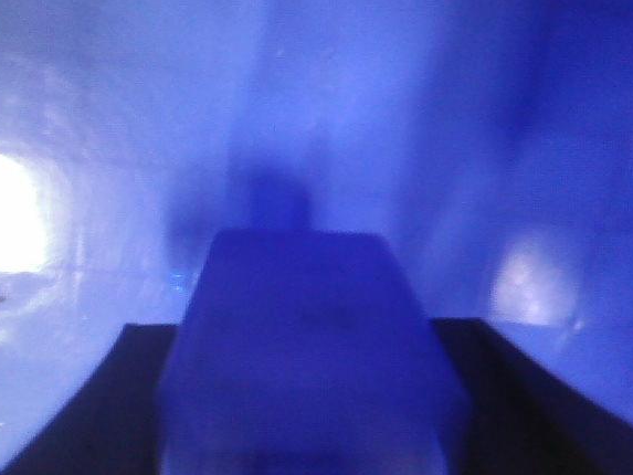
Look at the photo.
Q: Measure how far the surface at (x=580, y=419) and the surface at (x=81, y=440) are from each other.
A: 3 inches.
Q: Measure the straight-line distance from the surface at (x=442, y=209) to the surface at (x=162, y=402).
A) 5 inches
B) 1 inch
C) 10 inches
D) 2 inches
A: A
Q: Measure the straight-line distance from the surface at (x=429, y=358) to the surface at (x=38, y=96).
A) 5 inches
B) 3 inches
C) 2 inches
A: A
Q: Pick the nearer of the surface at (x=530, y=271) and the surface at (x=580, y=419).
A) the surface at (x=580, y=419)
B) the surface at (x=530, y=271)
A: A
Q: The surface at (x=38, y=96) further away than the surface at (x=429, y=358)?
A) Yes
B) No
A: A
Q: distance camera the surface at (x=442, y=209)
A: 7 inches.
